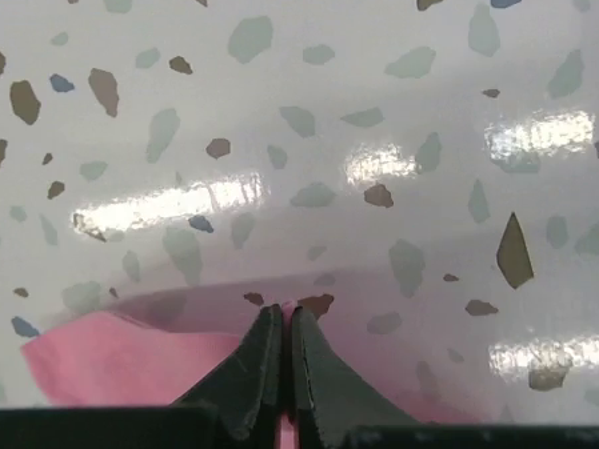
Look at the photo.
Q1. distance from camera to the point at <4, 200> (cm)? Answer in JSON.
A1. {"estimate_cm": 23.8}

Q2. depth check: the point at <63, 349> vs the point at <312, 37>, which is farther
Answer in JSON.
A2. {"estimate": "point at <63, 349>"}

Q3. Is the point at <574, 19> less than 30cm away from where the picture was taken? Answer in JSON.
A3. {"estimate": true}

Q4. Checking: how far is the point at <86, 112> from my camera right now (cm)? Answer in JSON.
A4. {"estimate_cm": 22.2}

Q5. How far away does the point at <11, 19> sit from the point where this was shot (cm)? Answer in JSON.
A5. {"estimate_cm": 22.4}

Q6. is the camera less than 40cm away from the point at <174, 188>
Answer in JSON.
A6. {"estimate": true}

